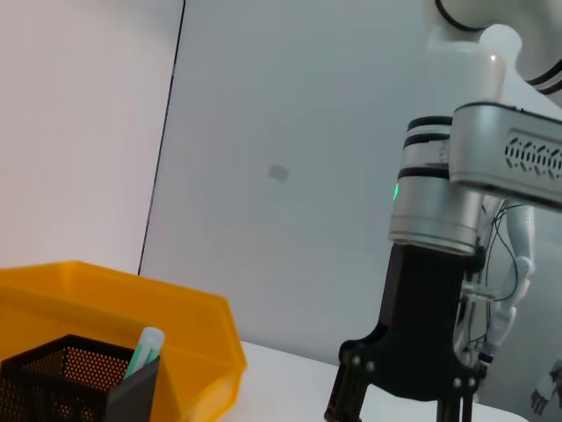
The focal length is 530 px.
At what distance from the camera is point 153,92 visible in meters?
0.810

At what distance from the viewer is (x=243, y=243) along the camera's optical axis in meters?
0.831

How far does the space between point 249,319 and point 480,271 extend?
178.6 centimetres

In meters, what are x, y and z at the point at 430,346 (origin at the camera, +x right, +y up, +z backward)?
(0.100, -0.085, -0.345)

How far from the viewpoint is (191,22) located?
84.6cm

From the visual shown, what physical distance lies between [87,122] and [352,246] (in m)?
0.406

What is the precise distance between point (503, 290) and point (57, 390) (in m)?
2.210

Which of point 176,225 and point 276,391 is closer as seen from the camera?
point 276,391

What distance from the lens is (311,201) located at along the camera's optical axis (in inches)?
31.86

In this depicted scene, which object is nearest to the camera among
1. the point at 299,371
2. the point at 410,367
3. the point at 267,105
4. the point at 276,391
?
the point at 410,367

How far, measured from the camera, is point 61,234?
673 millimetres

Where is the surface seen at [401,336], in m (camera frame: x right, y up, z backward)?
(0.081, -0.079, -0.345)

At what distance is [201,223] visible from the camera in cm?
84.5

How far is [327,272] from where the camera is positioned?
80.4 centimetres

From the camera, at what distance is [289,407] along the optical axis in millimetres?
597

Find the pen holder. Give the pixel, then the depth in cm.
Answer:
[69,382], 30.4 cm

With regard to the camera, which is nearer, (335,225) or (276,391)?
(276,391)

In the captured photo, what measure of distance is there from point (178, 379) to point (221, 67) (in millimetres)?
499
